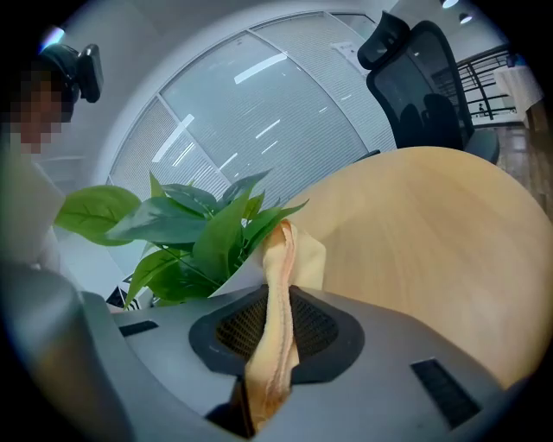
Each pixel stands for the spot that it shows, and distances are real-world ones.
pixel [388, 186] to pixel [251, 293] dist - 12.2 in
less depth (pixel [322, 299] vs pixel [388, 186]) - pixel [322, 299]
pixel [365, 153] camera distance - 37.2 in
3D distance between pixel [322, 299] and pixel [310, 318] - 0.6 in
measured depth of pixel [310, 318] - 2.9 in
